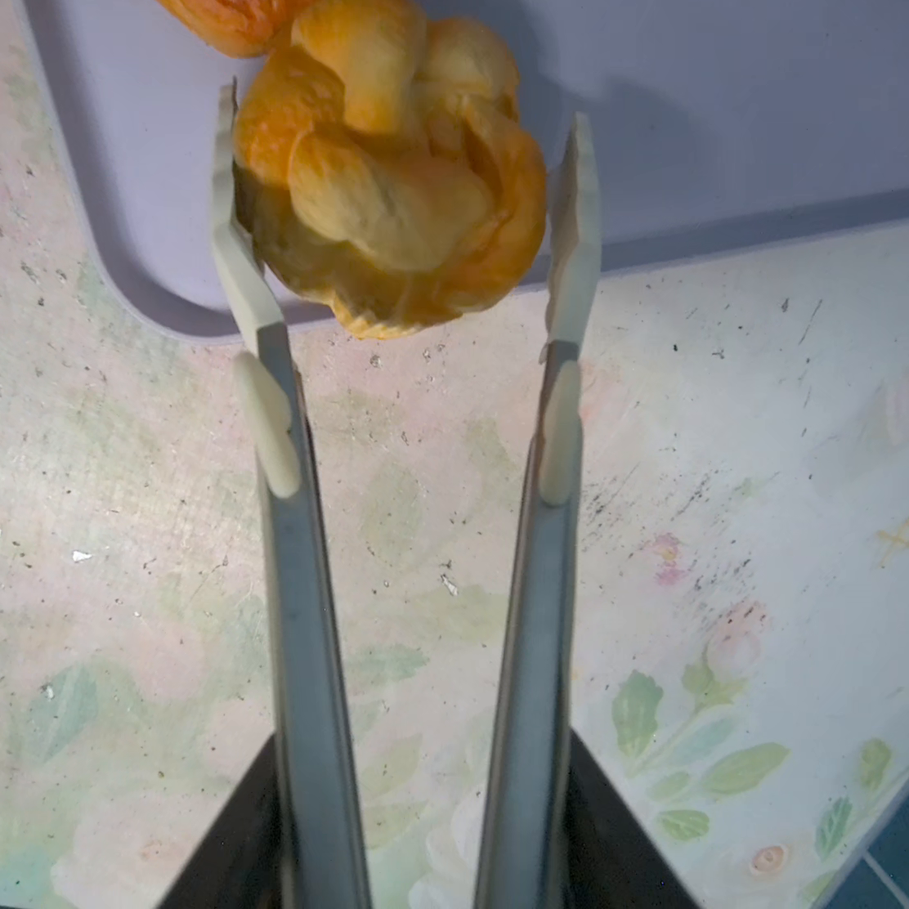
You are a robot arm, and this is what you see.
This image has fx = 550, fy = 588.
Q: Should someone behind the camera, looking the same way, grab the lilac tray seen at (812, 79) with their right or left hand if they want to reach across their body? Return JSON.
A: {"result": "left"}
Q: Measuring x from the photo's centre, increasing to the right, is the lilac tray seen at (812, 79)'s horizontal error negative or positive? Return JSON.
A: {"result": "positive"}
